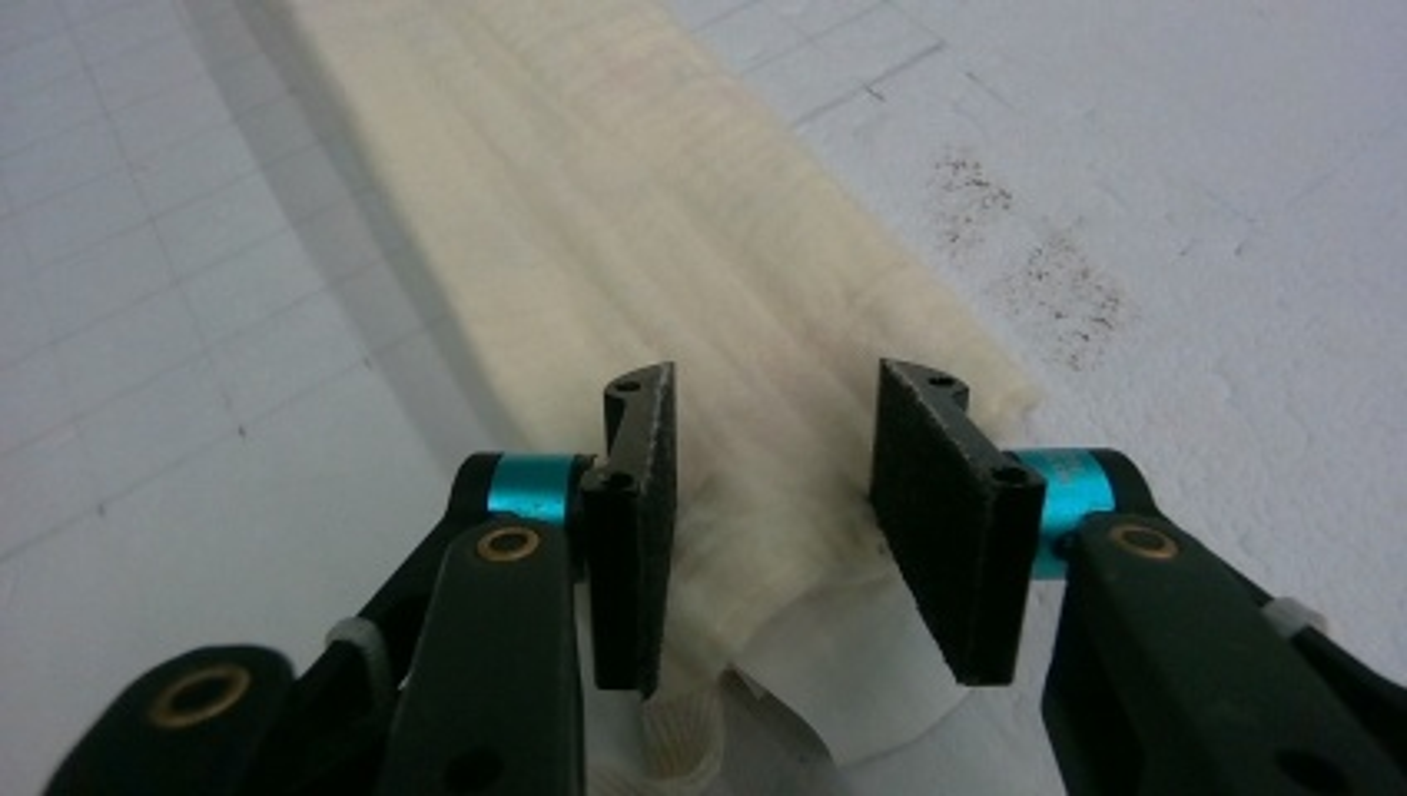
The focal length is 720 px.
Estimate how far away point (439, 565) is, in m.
0.070
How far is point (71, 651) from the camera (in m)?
0.109
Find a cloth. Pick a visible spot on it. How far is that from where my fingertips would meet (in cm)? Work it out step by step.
Where the fingertips would meet: at (759, 453), depth ≈ 11.2 cm
Cloth: at (638, 237), depth ≈ 13.5 cm
Forward = object depth - fingertip depth = 13.5 - 11.2 = 2.3 cm
Right of the fingertips ≈ -2.1 cm
Down from the fingertips ≈ -3.9 cm
Total distance = sqrt(forward^2 + right^2 + down^2) = sqrt(2.3^2 + (-2.1)^2 + (-3.9)^2) = 5.0 cm
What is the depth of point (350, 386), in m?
0.130
